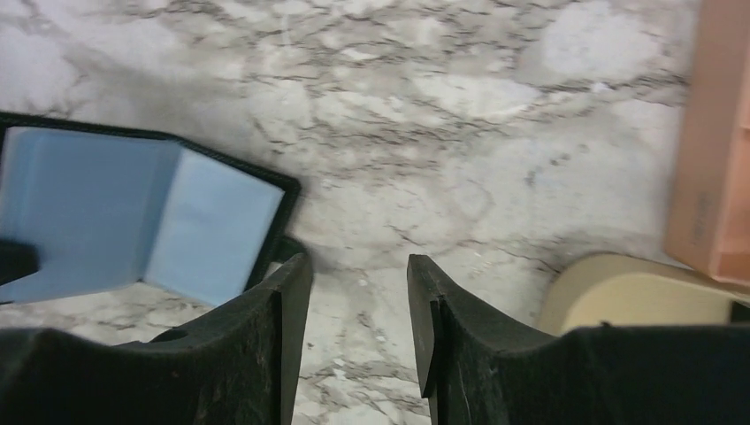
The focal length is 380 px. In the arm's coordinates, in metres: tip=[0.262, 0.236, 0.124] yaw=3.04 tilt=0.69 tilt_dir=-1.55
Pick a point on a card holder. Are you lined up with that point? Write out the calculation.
Card holder: at (133, 207)
Where the gripper would land if it went straight down: (382, 211)
Gap right in the image ≈ -0.135 m
Gap up in the image ≈ 0.011 m
Image right, in the arm's axes = (cos(yaw), sin(yaw)) = (cos(3.04), sin(3.04)) = (-0.995, 0.101)
Image up, in the arm's axes = (-sin(yaw), cos(yaw)) = (-0.101, -0.995)
Move = gap right × image right + gap up × image up = -0.135 × (-0.995, 0.101) + 0.011 × (-0.101, -0.995) = (0.133, -0.025) m
Goal = tip + move = (0.262, 0.236) + (0.133, -0.025) = (0.395, 0.211) m
Distance to move = √(0.133² + (-0.025)²) = 0.135 m
Lined up (within 0.02 m)? 0.135 ≥ 0.02, so no
